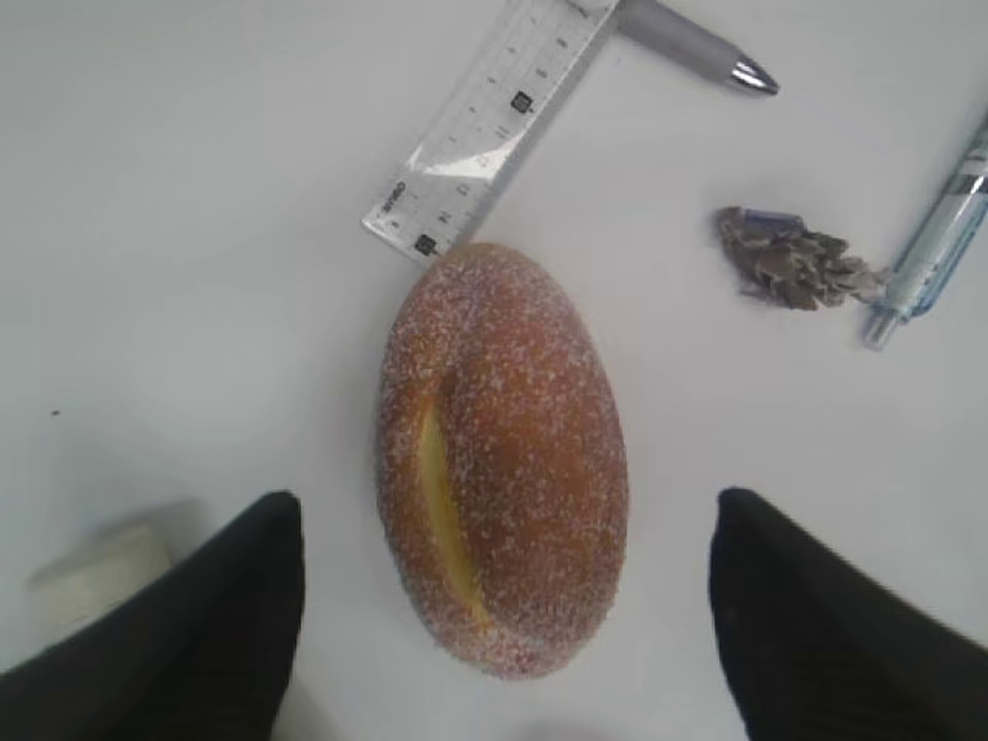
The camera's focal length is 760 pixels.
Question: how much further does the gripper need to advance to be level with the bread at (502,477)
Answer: around 0.045 m

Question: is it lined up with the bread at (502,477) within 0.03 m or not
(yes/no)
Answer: yes

